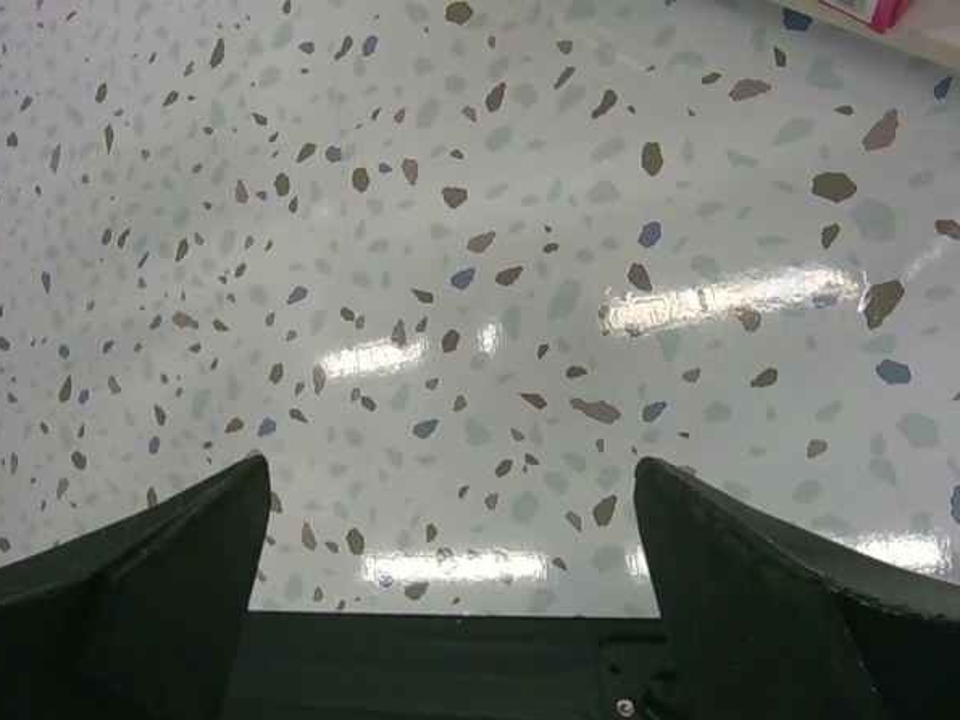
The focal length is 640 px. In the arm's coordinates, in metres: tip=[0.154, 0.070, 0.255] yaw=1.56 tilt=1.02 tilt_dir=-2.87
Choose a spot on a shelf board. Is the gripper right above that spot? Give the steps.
Shelf board: pixel (925, 33)
Going straight down, the gripper lands at: (629, 458)
Offset right in the picture ≈ 0.140 m
Offset up in the picture ≈ 0.182 m
Picture right, in the arm's axes = (cos(yaw), sin(yaw)) = (cos(1.56), sin(1.56)) = (0.011, 1.000)
Picture up, in the arm's axes = (-sin(yaw), cos(yaw)) = (-1.000, 0.011)
Move = offset right * picture right + offset up * picture up = 0.140 * (0.011, 1.000) + 0.182 * (-1.000, 0.011) = (-0.180, 0.142) m
Target = tip + move = (0.154, 0.070) + (-0.180, 0.142) = (-0.026, 0.212) m
Length of the move = sqrt((-0.180)^2 + 0.142^2) = 0.229 m
Lined up (within 0.02 m)? 0.229 >= 0.02, so no
